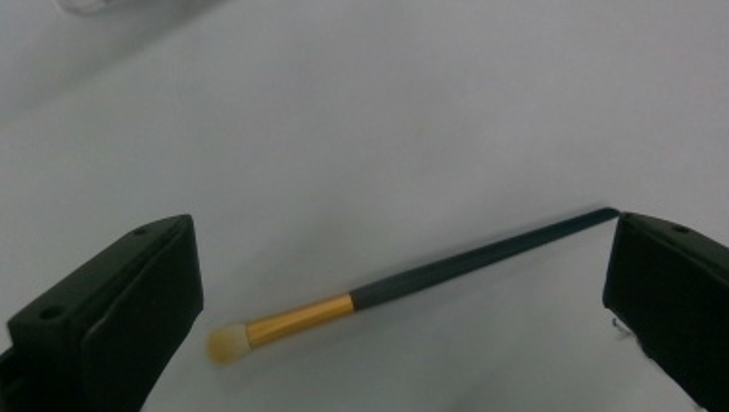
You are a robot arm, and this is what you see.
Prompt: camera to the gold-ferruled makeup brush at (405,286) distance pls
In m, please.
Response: Approximately 0.152 m.

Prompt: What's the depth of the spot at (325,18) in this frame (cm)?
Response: 15.9 cm.

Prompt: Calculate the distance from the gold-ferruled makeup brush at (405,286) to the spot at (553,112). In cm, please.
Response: Best guess: 9.3 cm.

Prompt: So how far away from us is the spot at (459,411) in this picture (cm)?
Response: Somewhere near 15.0 cm.

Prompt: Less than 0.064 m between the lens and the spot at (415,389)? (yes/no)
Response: no

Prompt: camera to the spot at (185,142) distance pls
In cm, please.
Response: 14.7 cm.

